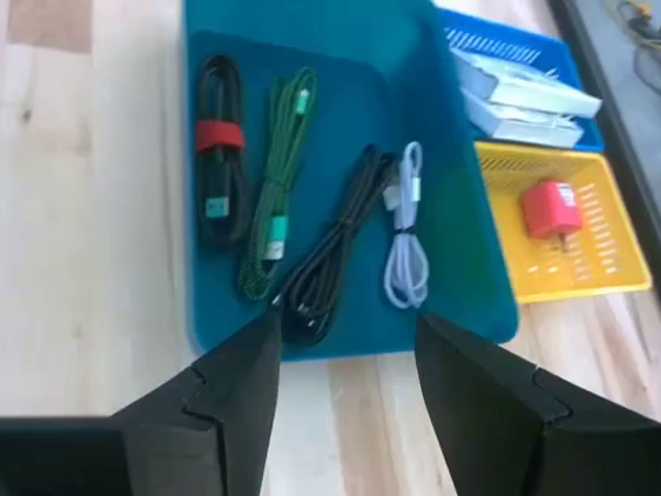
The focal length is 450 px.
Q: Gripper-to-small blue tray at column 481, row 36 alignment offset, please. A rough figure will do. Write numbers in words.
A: fourteen centimetres to the right; nine centimetres up
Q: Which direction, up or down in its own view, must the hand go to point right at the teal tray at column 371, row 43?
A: up
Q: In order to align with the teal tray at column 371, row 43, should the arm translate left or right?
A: right
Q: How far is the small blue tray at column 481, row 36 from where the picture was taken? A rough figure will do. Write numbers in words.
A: thirty-eight centimetres
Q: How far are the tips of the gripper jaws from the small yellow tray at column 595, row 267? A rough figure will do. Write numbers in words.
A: thirty-five centimetres
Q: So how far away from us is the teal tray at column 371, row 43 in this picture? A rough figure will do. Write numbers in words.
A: thirty-seven centimetres
